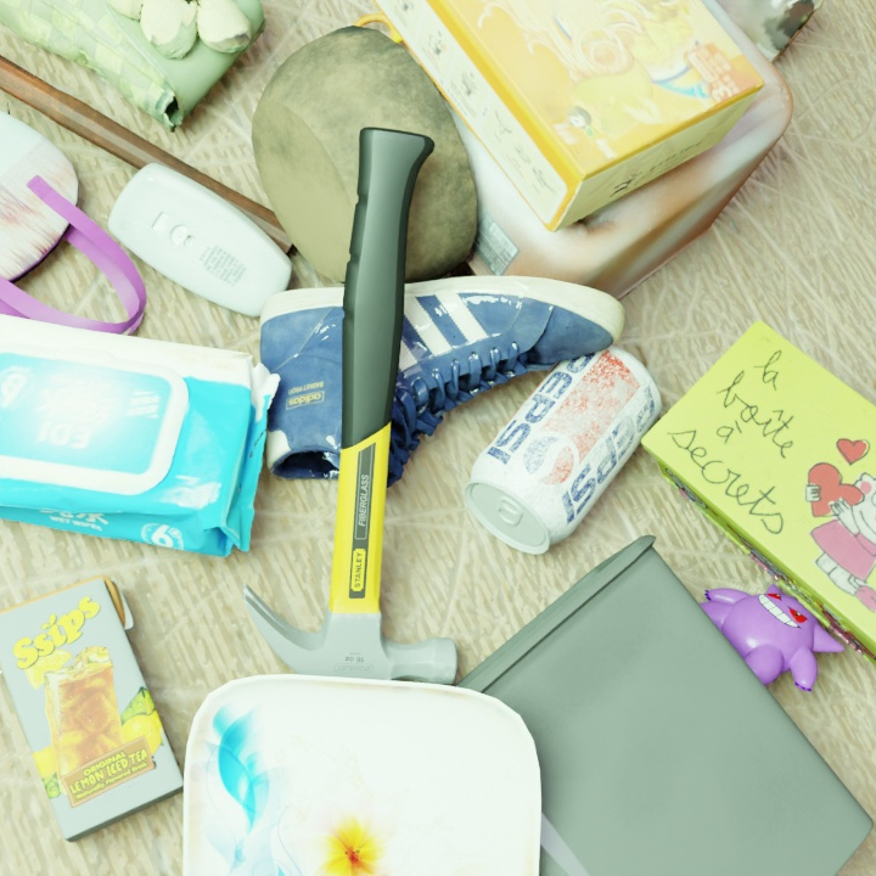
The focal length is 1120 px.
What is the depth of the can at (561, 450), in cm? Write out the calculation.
Endpoints: (639, 361), (492, 533)
Real size ≈ 15.0 cm
Size in pixels = sqrt((639 - 492)^2 + (533 - 361)^2) = 226 px
Depth = focal length * real size / size in pixels = 1120 * 15.0 / 226 = 74.3 cm
